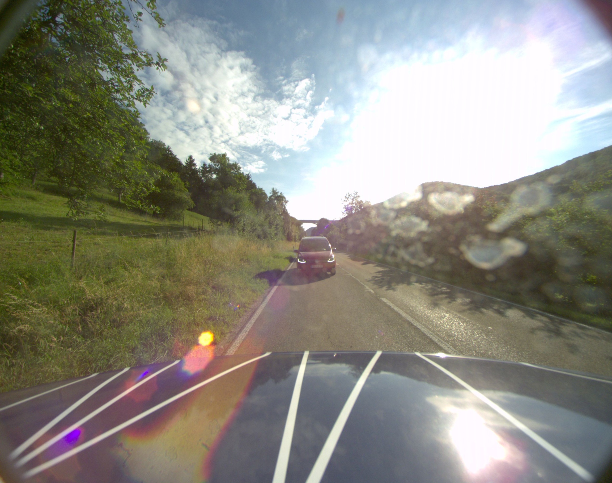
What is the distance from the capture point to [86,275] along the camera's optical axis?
18.9 ft

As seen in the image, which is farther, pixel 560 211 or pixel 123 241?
pixel 123 241

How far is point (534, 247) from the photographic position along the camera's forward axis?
8.31 meters

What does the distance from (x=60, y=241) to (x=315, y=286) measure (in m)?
11.8

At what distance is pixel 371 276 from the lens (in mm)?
9609

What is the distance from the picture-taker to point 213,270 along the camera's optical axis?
8639 millimetres

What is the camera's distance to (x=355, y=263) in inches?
589

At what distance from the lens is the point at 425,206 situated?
15.3 m

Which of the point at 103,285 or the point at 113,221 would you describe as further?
the point at 113,221

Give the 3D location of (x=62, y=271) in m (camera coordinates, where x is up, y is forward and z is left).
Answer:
(-0.66, 5.18, 5.91)

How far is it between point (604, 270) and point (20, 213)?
89.5ft

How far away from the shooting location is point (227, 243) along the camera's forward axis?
50.2 ft

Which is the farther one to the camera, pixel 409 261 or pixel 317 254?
pixel 409 261

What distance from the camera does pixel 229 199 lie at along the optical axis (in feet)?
64.0

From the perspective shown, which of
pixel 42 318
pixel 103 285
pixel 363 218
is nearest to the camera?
pixel 42 318

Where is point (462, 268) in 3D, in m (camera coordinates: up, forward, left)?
(-1.50, 13.03, -9.39)

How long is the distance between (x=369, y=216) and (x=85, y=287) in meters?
48.6

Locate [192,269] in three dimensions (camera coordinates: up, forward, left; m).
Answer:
(-0.91, 7.76, 4.16)

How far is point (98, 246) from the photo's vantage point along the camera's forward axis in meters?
10.0

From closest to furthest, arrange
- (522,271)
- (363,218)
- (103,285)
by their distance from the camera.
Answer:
(103,285), (522,271), (363,218)

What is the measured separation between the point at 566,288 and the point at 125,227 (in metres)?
24.2

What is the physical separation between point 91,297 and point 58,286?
1.43 metres

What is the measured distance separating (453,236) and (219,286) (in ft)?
36.9
